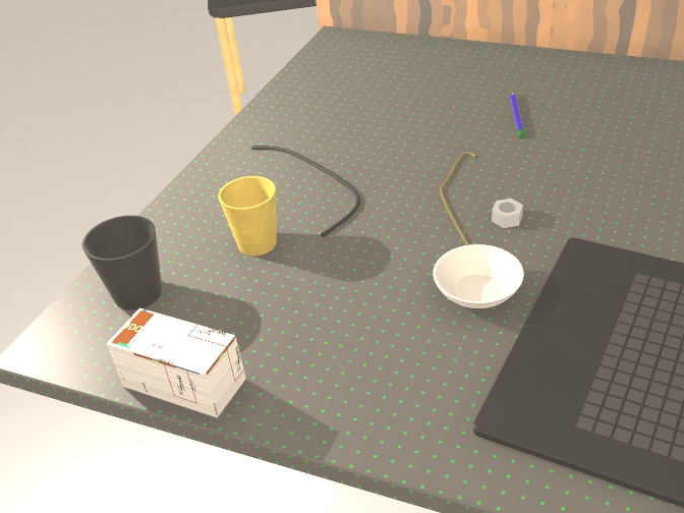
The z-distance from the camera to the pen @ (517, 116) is 1.334 m.
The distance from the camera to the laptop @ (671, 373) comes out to 0.883 m.
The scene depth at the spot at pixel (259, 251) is 1.127 m.
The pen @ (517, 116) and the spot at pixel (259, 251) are 0.503 m apart.
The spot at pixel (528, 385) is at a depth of 0.890 m.
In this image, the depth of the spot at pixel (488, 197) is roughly 1.185 m.
